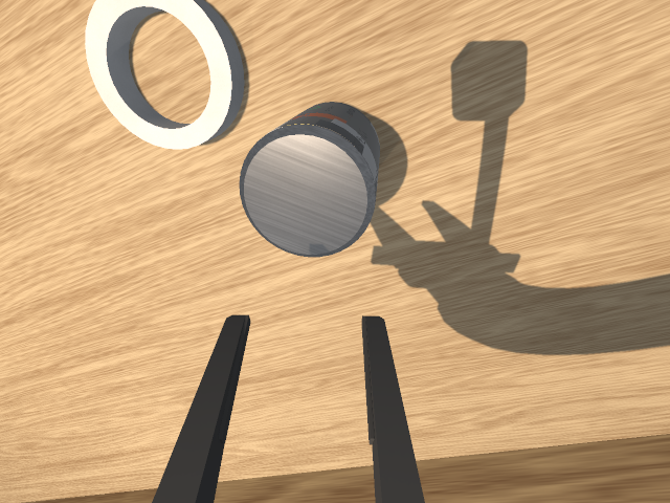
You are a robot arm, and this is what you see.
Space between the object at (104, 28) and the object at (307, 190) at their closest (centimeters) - 4.3 cm
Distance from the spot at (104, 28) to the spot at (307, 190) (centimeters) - 19.3 cm
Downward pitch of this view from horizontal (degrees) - 60 deg
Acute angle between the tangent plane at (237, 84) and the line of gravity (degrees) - 0 deg
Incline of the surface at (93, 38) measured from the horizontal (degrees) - 0 deg
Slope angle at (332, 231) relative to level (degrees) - 0 deg
